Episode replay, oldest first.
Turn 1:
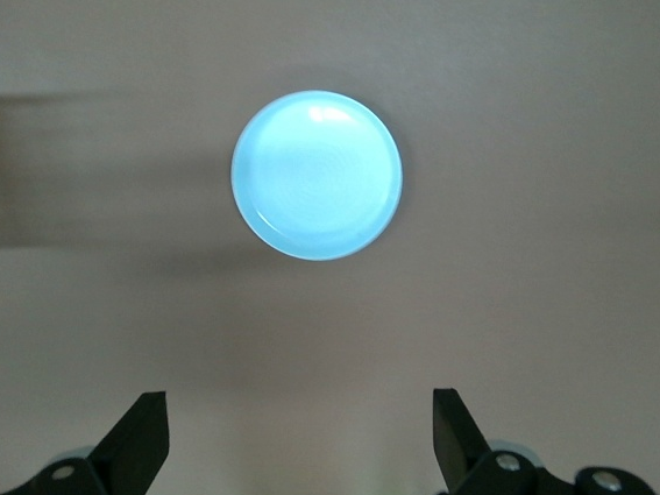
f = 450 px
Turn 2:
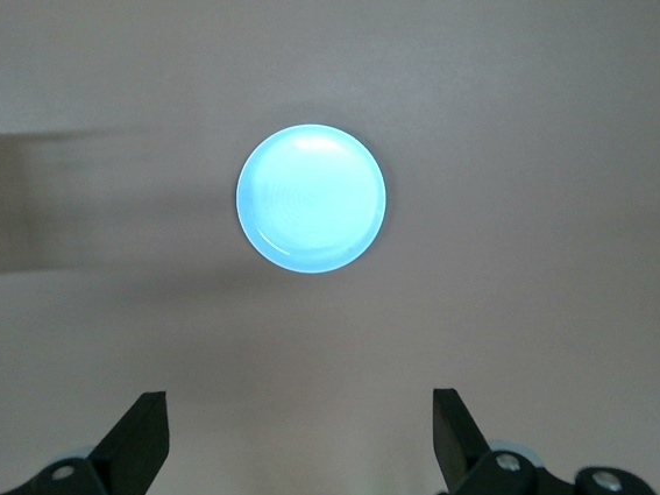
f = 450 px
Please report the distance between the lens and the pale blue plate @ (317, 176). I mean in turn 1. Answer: Roughly 504 mm from the viewpoint.
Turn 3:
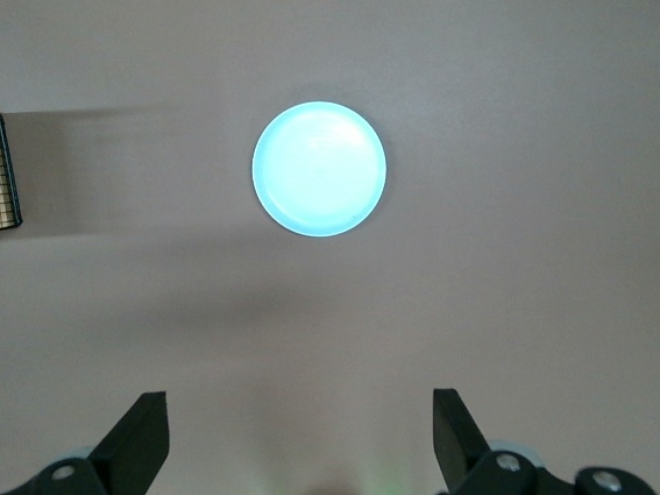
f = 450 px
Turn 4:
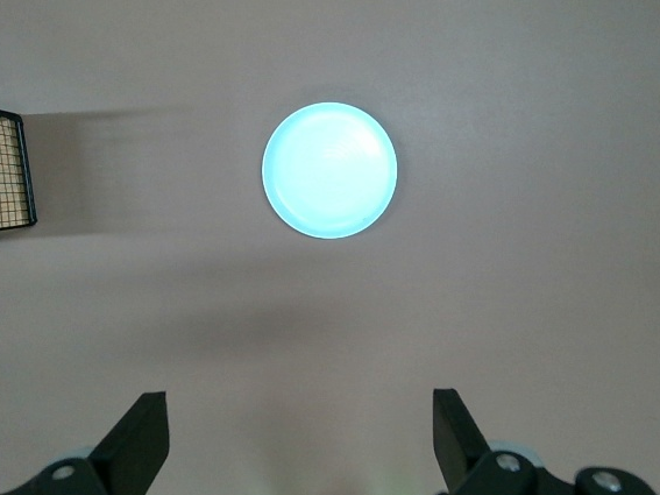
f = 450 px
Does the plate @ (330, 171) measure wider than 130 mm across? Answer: yes
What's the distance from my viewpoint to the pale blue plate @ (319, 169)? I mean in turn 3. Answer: Its depth is about 631 mm.
